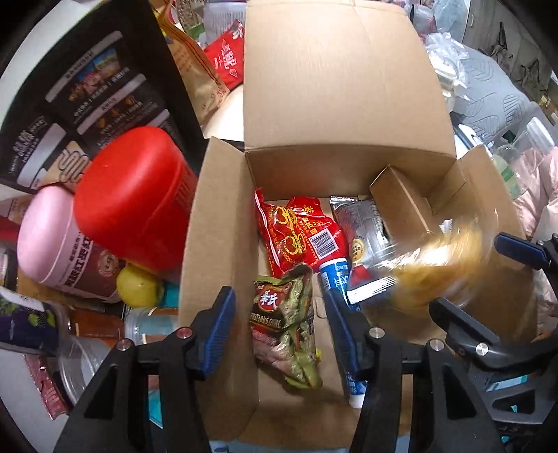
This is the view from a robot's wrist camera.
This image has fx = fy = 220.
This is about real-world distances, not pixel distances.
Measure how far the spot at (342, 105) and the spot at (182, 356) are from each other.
Best guess: 0.217 m.
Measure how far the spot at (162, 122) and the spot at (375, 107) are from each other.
Best guess: 0.209 m.
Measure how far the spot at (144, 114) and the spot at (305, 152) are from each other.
Best guess: 0.159 m.
